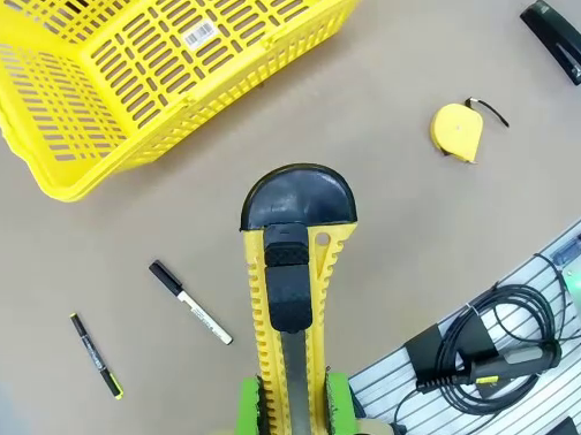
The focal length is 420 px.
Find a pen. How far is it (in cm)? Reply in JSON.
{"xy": [159, 271], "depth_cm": 49.5}
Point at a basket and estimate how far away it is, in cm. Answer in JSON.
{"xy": [95, 82], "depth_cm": 45.2}
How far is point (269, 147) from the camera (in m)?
0.462
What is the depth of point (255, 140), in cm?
46.1
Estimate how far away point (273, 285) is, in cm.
12.3
